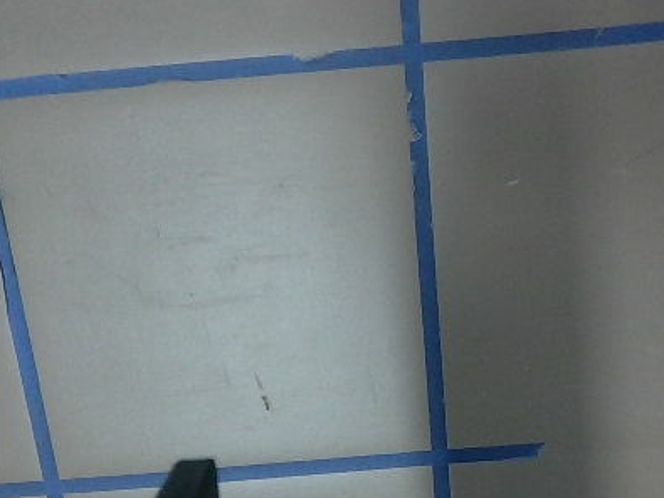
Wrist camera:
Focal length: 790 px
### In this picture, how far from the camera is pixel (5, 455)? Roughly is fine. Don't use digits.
nineteen inches

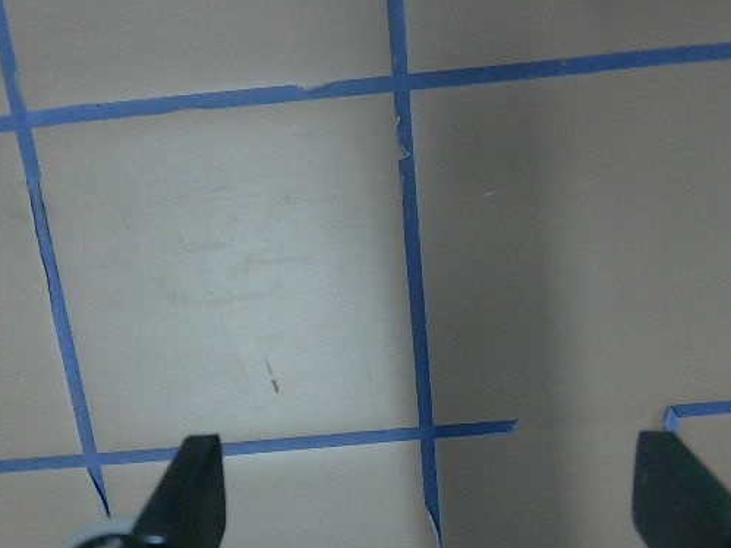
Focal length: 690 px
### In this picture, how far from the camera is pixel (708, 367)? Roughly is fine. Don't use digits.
eighteen inches

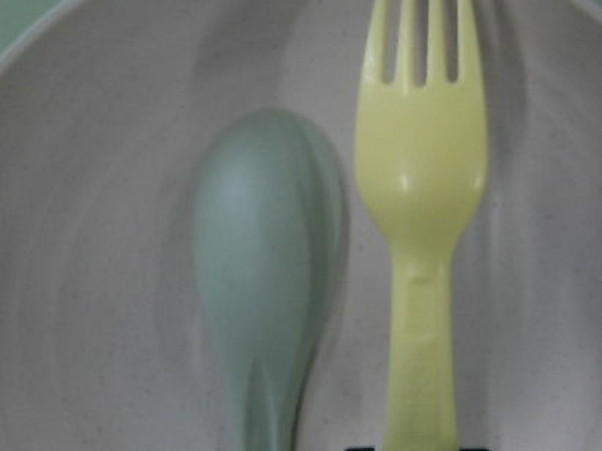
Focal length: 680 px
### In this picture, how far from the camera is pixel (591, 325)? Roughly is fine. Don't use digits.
seven inches

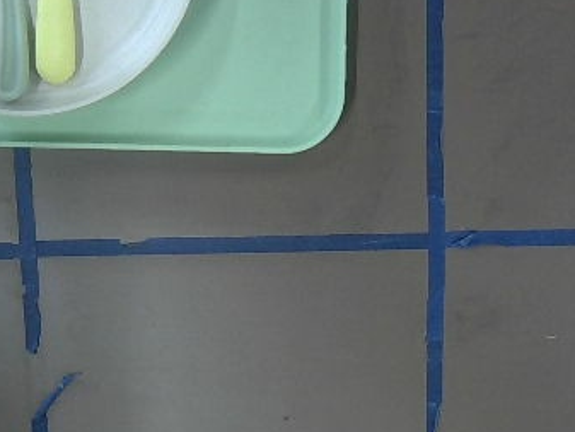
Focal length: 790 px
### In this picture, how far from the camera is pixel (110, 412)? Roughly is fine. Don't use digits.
nineteen inches

